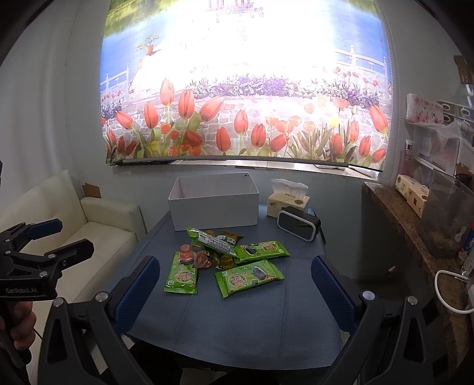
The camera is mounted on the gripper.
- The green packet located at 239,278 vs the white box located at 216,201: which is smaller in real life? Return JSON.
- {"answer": "green packet"}
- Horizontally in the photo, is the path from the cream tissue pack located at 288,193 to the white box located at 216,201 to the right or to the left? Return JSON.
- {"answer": "left"}
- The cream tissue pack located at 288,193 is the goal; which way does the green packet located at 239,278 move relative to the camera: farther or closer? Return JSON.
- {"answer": "farther"}
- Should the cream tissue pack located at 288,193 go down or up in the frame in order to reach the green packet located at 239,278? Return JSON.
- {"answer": "down"}
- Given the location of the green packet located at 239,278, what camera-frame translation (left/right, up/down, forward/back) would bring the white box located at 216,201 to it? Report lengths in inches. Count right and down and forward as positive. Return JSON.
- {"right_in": 2.6, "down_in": 7.3, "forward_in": -6.1}
